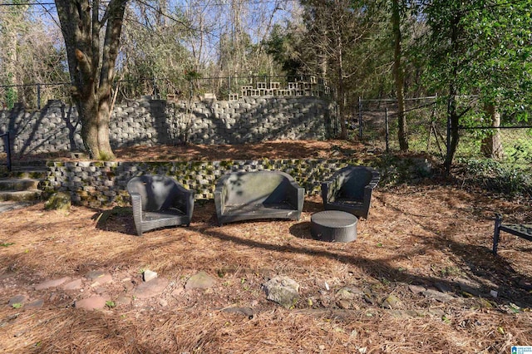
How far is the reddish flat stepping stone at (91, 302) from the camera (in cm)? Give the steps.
Opposite edges: (75, 305), (106, 301)
Real size ≈ 27.9 cm
Size in the image = √((106 − 75)² + (305 − 301)²) = 31 px
Focal length ≈ 300 px
Depth = focal length × real size ÷ size in the image = 300 × 27.9 ÷ 31 = 270.0 cm
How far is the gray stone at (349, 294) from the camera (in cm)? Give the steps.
Opposite edges: (336, 293), (362, 293)
Real size ≈ 24.1 cm
Size in the image = 362 − 336 = 26 px
Depth = focal length × real size ÷ size in the image = 300 × 24.1 ÷ 26 = 278.1 cm
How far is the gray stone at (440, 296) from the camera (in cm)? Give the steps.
Opposite edges: (422, 291), (453, 299)
Real size ≈ 28.6 cm
Size in the image = √((453 − 422)² + (299 − 291)²) = 32 px
Depth = focal length × real size ÷ size in the image = 300 × 28.6 ÷ 32 = 268.1 cm
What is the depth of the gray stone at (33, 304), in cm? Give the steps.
Opposite edges: (24, 308), (44, 300)
Real size ≈ 18.4 cm
Size in the image = √((44 − 24)² + (308 − 300)²) = 22 px
Depth = focal length × real size ÷ size in the image = 300 × 18.4 ÷ 22 = 250.9 cm
